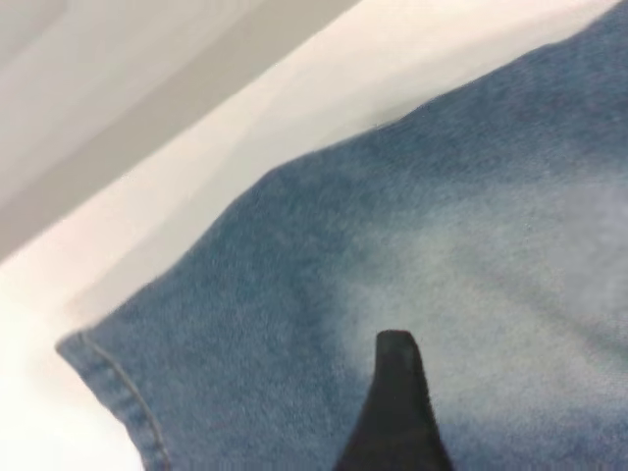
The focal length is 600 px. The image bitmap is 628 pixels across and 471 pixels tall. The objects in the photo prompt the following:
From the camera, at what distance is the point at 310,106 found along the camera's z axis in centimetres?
26.1

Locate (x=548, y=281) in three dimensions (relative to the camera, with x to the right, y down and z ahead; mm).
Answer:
(86, 15, 230)

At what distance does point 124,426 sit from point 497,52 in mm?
231

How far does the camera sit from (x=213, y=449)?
255mm

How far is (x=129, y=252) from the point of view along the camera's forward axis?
278 mm

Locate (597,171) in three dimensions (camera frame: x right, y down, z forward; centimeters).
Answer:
(10.4, -2.7, 22.7)

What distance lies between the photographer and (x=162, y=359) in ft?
0.85

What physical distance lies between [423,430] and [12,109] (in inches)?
10.72

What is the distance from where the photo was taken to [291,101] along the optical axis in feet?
0.86

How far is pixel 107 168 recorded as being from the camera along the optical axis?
0.28 metres

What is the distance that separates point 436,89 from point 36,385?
0.23 meters

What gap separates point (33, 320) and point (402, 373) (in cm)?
23.6

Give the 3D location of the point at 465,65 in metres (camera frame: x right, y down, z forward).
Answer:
(0.059, -0.073, 0.248)

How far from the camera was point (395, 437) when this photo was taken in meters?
0.09

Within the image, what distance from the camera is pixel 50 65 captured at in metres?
0.28

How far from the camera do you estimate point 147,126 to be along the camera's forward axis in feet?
0.90

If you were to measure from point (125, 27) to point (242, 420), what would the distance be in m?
0.18

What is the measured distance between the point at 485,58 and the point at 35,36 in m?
0.20
